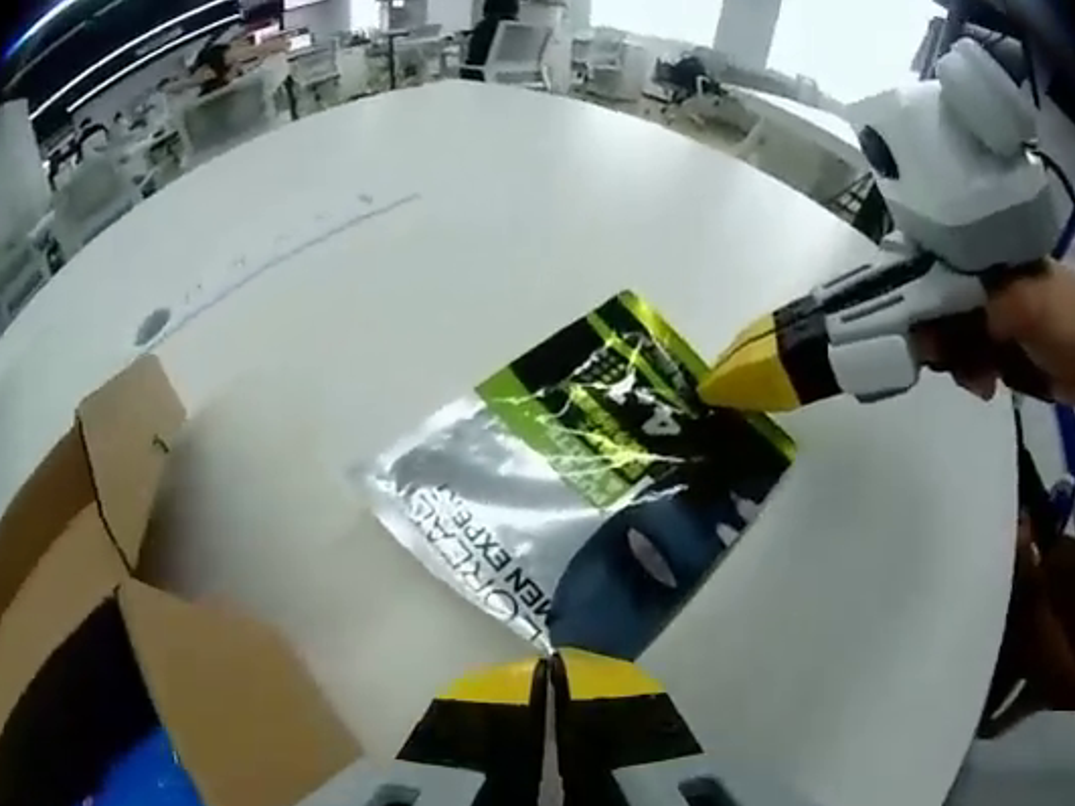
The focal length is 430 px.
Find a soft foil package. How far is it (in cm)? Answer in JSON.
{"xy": [575, 493], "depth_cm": 16.3}
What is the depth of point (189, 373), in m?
0.20
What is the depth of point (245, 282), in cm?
24.3
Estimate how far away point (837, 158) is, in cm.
116.2
